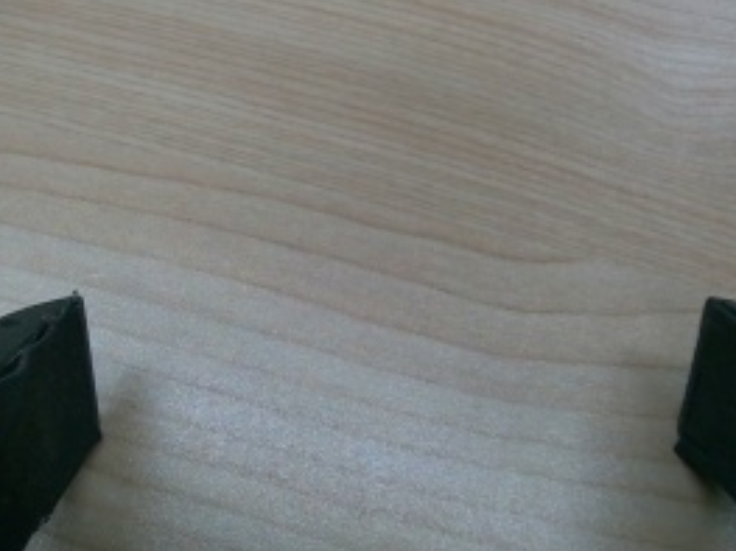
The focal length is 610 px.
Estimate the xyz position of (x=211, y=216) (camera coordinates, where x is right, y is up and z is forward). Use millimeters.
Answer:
(-29, 11, 112)

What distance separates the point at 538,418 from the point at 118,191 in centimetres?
8.6

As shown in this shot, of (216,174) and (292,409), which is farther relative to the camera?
(216,174)

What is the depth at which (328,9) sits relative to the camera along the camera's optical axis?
0.14 m

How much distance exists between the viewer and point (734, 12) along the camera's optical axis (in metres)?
0.14

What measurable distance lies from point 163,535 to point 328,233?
0.186ft

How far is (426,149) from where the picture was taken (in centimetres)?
12.1

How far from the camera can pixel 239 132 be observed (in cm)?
12.1

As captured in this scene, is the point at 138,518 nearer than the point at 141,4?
Yes

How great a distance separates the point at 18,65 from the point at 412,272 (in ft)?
0.32

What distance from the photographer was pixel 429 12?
140 millimetres

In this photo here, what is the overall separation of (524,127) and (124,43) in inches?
3.49

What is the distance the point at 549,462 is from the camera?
0.10 metres

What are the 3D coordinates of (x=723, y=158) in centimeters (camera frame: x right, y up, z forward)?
(7.0, 2.3, 12.4)

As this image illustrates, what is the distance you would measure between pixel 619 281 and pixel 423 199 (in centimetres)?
3.8

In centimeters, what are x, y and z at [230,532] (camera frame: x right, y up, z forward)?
(-2.0, -3.8, 8.7)

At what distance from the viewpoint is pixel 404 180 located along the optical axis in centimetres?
11.8

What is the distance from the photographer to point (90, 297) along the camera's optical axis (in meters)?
0.10

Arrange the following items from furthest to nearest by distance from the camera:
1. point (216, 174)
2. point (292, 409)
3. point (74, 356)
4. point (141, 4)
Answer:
1. point (141, 4)
2. point (216, 174)
3. point (292, 409)
4. point (74, 356)

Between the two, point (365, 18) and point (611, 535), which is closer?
point (611, 535)

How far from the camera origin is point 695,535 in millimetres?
92

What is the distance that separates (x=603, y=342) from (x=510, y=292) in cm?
1.7

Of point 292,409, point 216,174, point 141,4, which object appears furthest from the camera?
point 141,4
